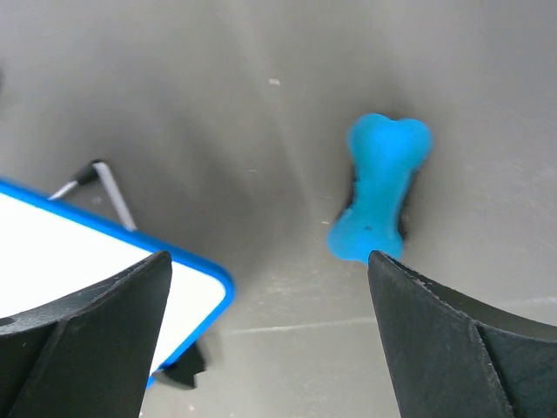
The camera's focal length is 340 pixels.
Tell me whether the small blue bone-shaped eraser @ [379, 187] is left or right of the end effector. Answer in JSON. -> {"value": "right"}
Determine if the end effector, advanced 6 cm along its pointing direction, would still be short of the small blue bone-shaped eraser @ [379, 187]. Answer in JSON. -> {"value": false}
